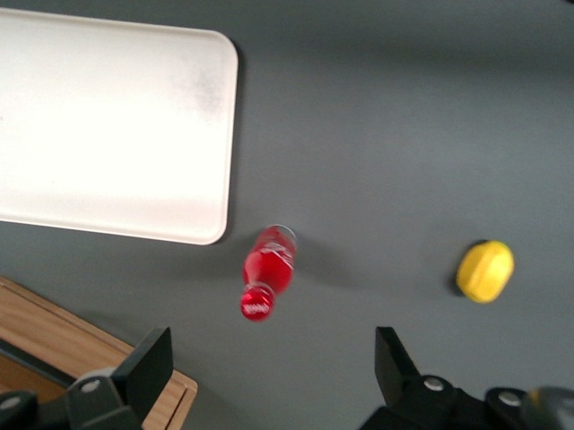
point (263, 262) distance from lens - 0.349 m
direct distance point (510, 386)–point (527, 29) - 0.487 m
distance from camera to point (510, 386) - 0.505 m
distance camera to point (527, 29) - 0.404 m
farther one between point (221, 331) and point (502, 113) - point (221, 331)
point (47, 320) depth - 0.472 m
straight-line distance point (502, 113) to point (221, 331) - 0.476 m
